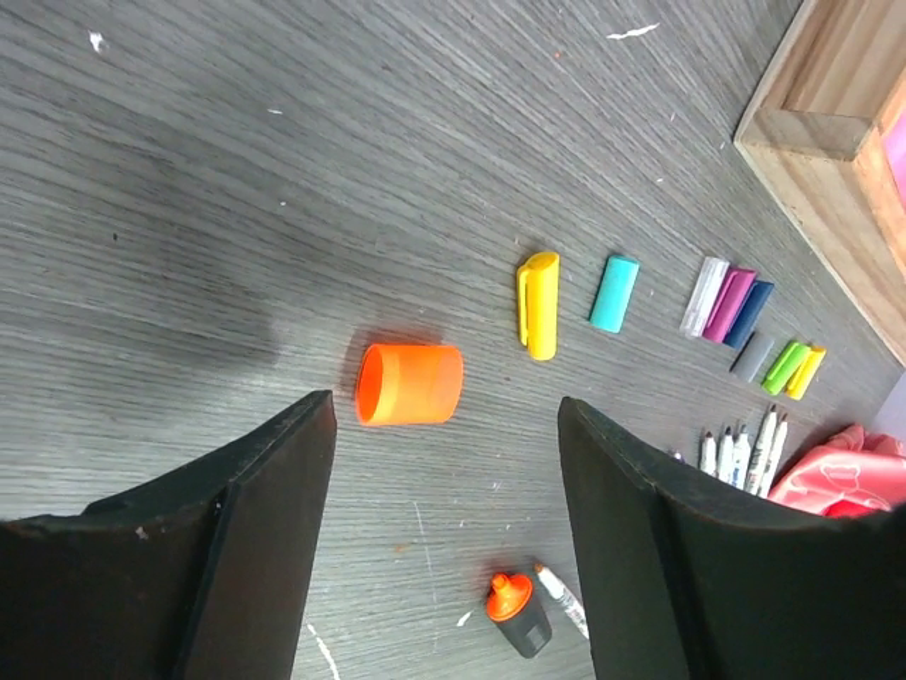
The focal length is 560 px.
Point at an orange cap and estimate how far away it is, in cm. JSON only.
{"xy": [411, 383], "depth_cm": 17.3}
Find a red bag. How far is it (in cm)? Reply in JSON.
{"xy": [851, 475], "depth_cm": 50.6}
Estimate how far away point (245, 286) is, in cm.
14.4
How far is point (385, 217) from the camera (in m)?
0.16
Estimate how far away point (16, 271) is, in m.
0.11
